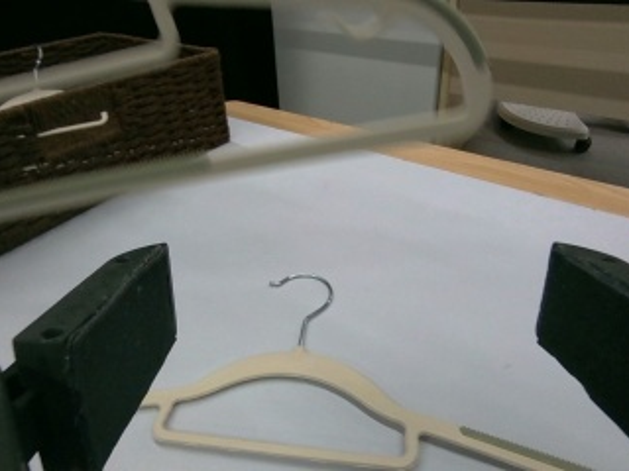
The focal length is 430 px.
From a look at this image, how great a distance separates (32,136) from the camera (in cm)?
39.0

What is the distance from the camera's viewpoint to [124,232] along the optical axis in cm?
42.3

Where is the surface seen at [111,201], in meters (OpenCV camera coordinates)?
(-0.225, -0.038, 0.473)

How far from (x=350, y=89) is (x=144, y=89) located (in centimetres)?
131.0

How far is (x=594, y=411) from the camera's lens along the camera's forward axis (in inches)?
9.59

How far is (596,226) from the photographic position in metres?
0.38

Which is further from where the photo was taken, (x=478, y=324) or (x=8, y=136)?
(x=8, y=136)

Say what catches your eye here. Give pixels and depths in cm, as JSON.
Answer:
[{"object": "dark wicker basket", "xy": [50, 118], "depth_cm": 39.6}]

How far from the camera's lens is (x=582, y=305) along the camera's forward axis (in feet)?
0.27

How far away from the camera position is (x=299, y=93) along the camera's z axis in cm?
181.2

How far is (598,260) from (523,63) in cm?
144.3

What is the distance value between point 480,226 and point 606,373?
1.086ft

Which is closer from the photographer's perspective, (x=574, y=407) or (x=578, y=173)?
(x=574, y=407)

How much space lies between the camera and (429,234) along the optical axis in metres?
0.39

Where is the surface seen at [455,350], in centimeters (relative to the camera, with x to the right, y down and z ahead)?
(9.4, 7.7, 28.5)

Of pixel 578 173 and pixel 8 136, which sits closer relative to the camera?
pixel 8 136

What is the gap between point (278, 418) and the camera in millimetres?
254

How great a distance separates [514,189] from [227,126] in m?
0.36
